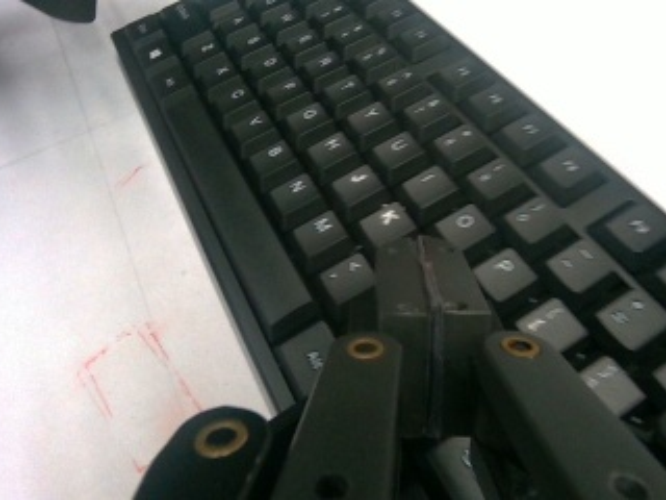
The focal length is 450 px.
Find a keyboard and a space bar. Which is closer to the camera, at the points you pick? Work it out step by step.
Keyboard: at (348, 138), depth ~ 16.8 cm
Space bar: at (275, 288), depth ~ 13.6 cm
Compare the depths: 13.6 < 16.8
Closer: space bar
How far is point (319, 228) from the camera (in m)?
0.144
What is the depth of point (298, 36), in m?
0.195
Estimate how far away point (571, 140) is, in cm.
15.2
